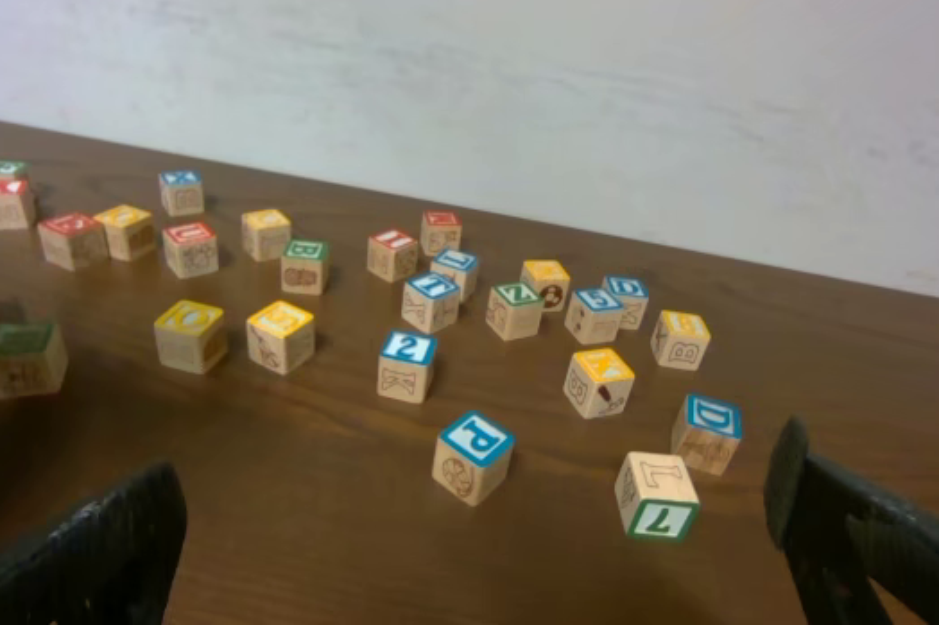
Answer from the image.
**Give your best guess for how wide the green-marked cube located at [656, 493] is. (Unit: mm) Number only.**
42

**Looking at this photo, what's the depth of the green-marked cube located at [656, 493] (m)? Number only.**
0.283

